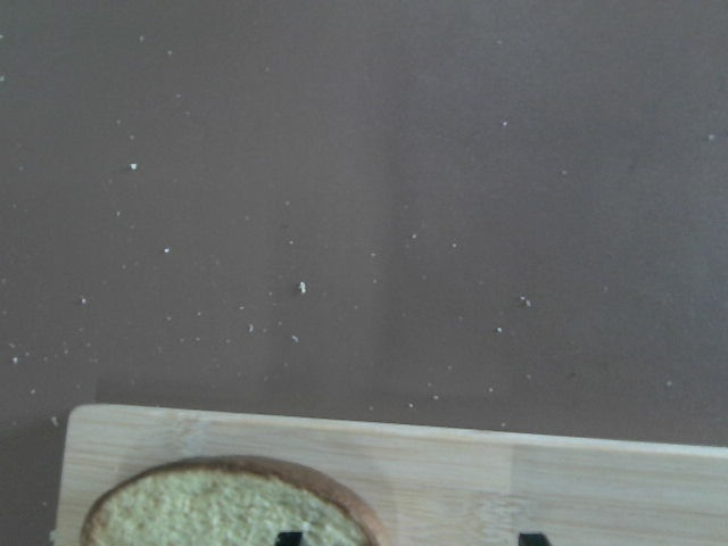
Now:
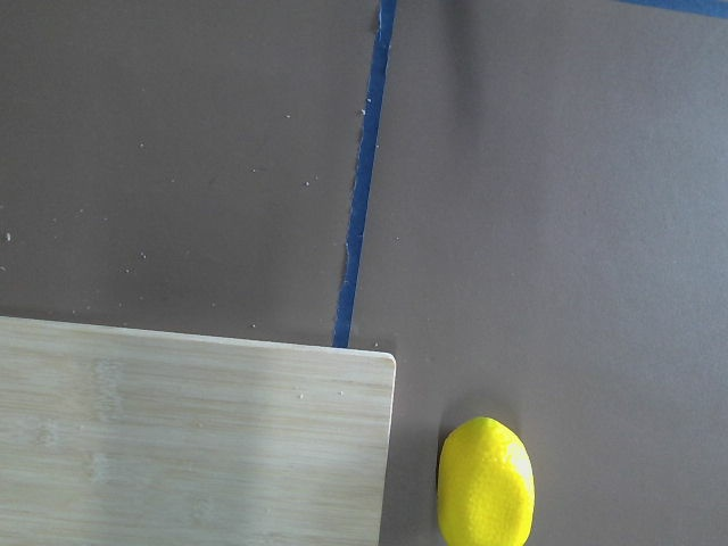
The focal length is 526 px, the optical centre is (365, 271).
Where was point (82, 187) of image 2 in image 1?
[415, 203]
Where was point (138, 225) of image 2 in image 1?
[511, 253]
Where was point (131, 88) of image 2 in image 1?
[479, 48]
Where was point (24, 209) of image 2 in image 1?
[328, 248]
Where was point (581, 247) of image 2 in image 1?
out of view
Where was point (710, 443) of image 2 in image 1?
out of view
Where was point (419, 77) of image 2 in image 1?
out of view
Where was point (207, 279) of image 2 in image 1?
[650, 333]
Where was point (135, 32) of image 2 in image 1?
out of view
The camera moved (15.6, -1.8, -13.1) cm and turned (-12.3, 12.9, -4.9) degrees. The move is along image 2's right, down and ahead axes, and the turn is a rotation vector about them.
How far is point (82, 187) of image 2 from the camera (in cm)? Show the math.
Match in image 1: (415, 203)
Lens distortion: small
Corrected for the turn = (415, 203) rotated by (12.3, -12.9, 4.9) degrees = (306, 82)
Disparity in x = 306 − 82 = 224 px
Pixels from centre = 306 − 365 = -59 px
Depth = (focal length × move right − pixels from centre × move ahead) / disparity = (526 × 15.6 − (-59) × (-13.1)) / 224 = (8205.6 − 772.9) / 224 = 7432.7 / 224 = 33.2 cm
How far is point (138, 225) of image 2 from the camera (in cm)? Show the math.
Match in image 1: (511, 253)
Lens distortion: small
Corrected for the turn = (511, 253) rotated by (12.3, -12.9, 4.9) degrees = (397, 147)
Disparity in x = 397 − 138 = 259 px
Pixels from centre = 397 − 365 = 32 px
Depth = (focal length × move right − pixels from centre × move ahead) / disparity = (526 × 15.6 − 32 × (-13.1)) / 259 = (8205.6 − (-419.2)) / 259 = 8624.8 / 259 = 33.3 cm
